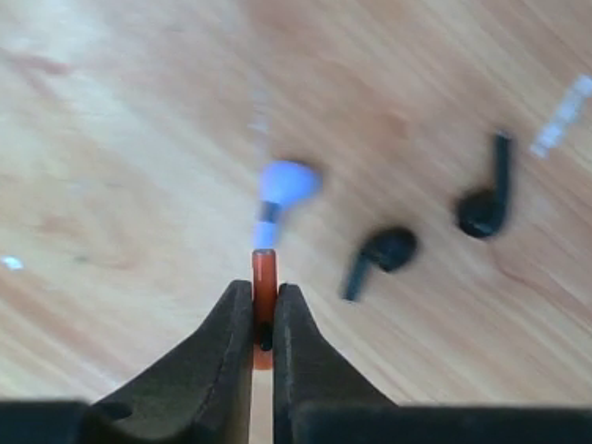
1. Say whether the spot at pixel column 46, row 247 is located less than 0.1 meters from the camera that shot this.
No.
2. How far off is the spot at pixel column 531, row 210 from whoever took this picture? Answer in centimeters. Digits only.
19
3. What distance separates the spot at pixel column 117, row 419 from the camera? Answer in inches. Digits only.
3
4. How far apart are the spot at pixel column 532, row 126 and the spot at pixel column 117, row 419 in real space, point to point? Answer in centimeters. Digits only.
15
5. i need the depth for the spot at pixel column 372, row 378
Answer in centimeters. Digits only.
22
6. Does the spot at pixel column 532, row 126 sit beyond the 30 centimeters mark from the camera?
No.
